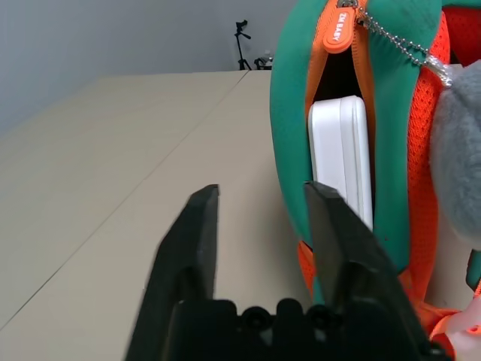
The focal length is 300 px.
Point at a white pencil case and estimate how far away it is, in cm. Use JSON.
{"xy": [342, 161], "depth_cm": 16.1}
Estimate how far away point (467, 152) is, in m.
0.107
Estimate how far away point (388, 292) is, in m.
0.068
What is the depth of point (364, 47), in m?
0.148
